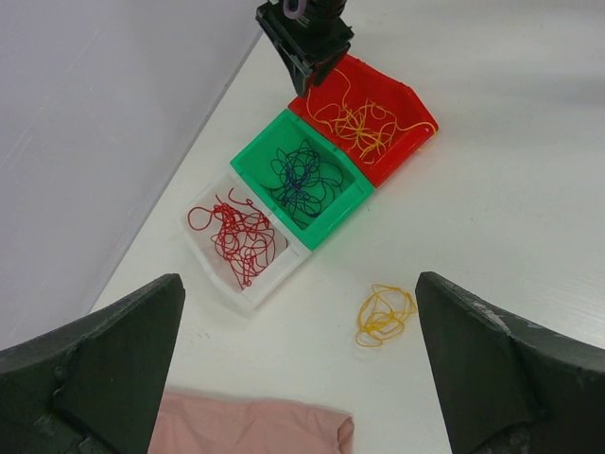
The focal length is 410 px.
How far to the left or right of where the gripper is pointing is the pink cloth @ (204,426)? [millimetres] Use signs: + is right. -124
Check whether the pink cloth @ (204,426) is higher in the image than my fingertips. no
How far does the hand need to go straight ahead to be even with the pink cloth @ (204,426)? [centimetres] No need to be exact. 5
